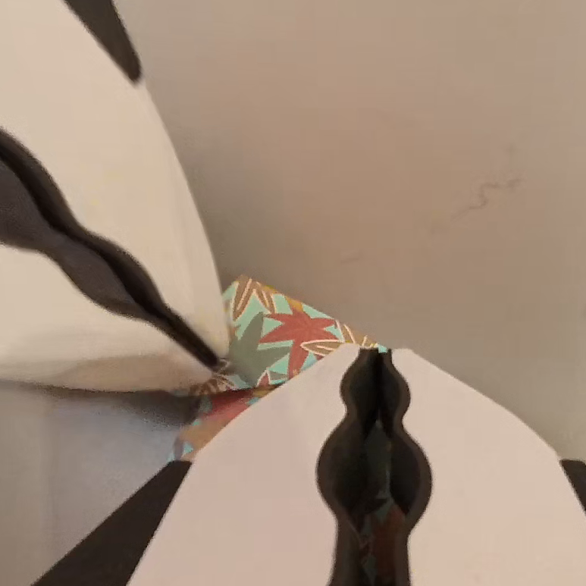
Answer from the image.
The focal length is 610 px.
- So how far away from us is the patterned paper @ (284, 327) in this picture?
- Roughly 15.1 centimetres.
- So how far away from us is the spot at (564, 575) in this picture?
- Roughly 6.6 centimetres.
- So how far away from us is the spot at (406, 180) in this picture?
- Roughly 15.8 centimetres.
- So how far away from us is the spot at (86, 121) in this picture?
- Roughly 11.3 centimetres.
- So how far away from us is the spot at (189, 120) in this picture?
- Roughly 17.8 centimetres.
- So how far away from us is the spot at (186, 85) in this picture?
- Roughly 18.2 centimetres.
